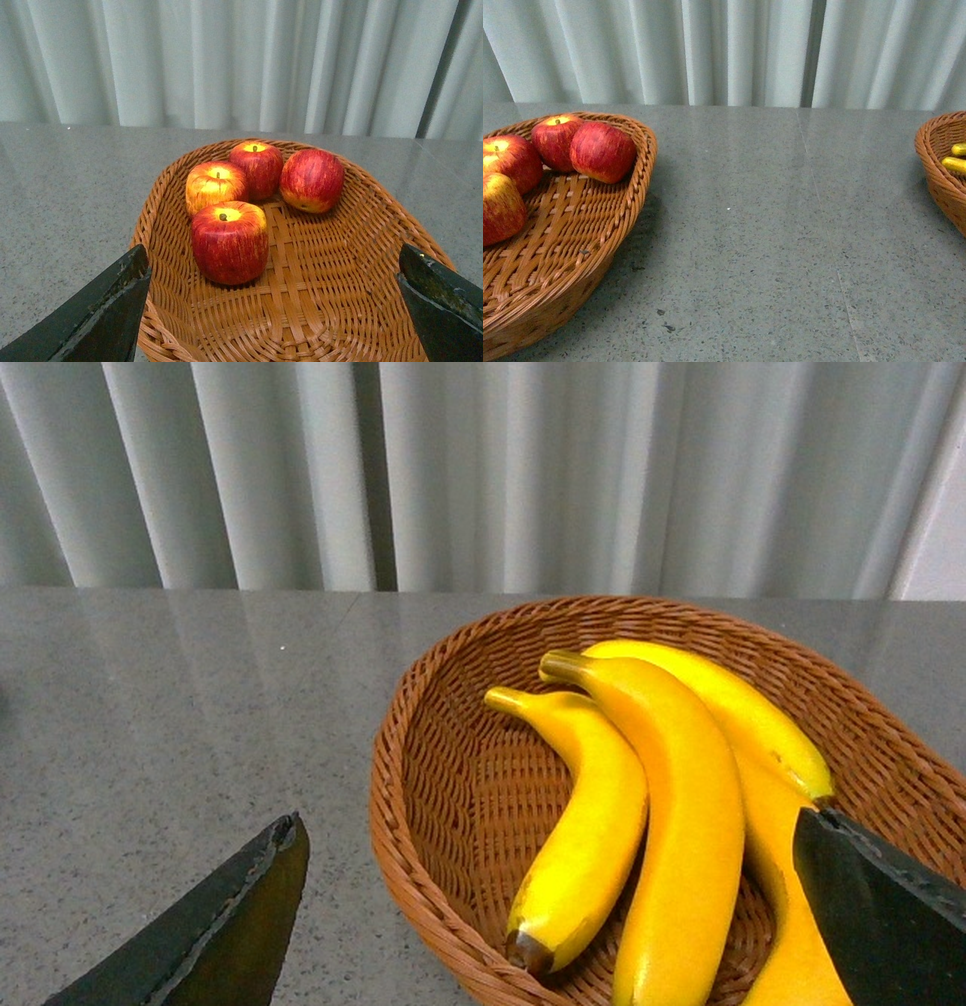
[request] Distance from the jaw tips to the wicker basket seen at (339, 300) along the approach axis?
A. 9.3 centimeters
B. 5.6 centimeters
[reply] A
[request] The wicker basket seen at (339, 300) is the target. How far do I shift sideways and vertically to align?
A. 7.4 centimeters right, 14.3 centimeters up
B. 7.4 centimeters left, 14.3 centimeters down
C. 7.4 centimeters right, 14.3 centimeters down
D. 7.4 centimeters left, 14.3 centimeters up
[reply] C
